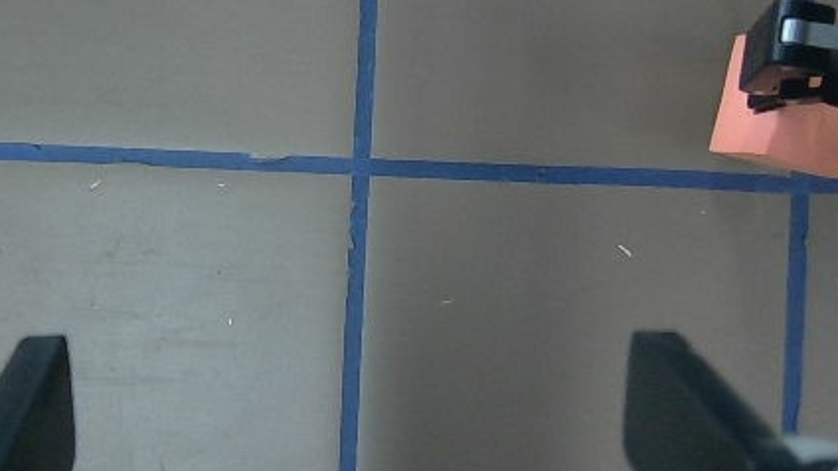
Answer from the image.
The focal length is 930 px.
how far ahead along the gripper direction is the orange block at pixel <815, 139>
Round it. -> Depth-wise, along the approach, the orange block at pixel <815, 139> lies in front of the fingers by 29 centimeters.
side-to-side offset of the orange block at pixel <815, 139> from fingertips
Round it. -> The side offset from the fingertips to the orange block at pixel <815, 139> works out to 24 centimeters to the right.
